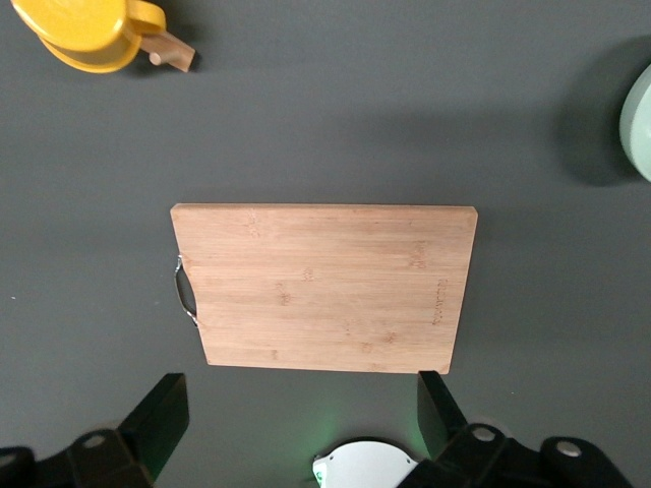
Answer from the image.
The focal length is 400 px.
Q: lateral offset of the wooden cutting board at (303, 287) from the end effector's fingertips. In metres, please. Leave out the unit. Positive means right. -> -0.020
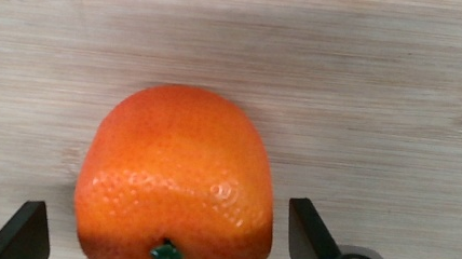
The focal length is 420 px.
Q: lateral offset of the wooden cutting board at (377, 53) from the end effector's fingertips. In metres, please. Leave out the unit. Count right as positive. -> 0.077
